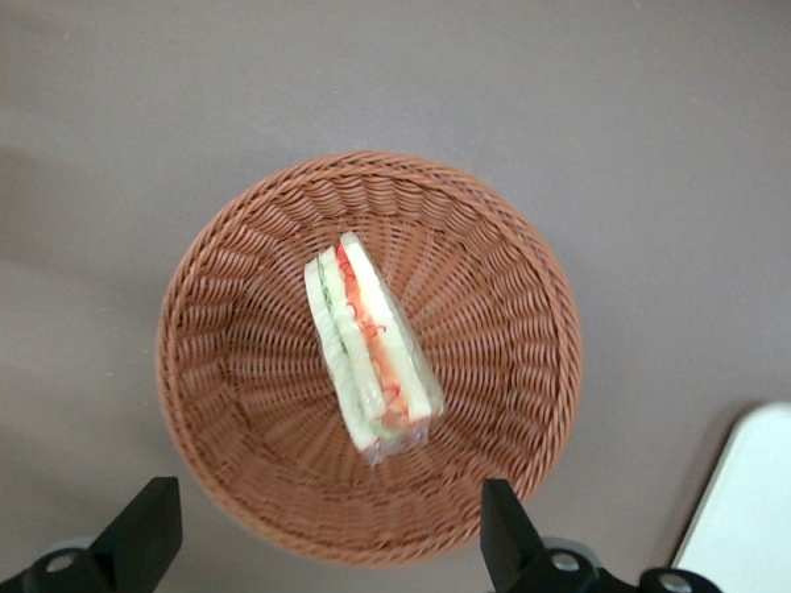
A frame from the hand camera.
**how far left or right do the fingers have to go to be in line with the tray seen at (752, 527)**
Something like 32.8 centimeters to the right.

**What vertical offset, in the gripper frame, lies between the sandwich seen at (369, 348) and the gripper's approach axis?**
Looks like 1.4 centimeters up.

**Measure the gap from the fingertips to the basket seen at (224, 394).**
That's about 25.2 centimeters.

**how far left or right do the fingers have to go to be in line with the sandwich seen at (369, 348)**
It's 1.1 centimeters to the right.

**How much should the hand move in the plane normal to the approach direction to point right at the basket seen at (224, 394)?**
Move the gripper 10.1 centimeters to the left and 4.1 centimeters down.

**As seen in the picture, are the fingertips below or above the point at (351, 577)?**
In the picture, the fingertips are above the point at (351, 577).

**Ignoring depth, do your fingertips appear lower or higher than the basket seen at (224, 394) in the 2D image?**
In the 2D image, the fingertips appear lower than the basket seen at (224, 394).

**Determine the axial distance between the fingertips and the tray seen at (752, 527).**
23.4 centimeters forward.

